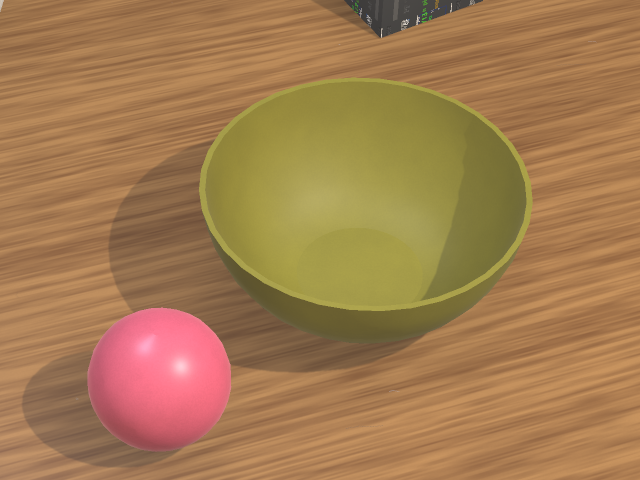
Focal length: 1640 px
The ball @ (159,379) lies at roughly 28.7 inches from the camera.
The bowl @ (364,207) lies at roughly 34.7 inches from the camera.
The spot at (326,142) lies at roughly 34.5 inches from the camera.
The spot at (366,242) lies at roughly 34.2 inches from the camera.
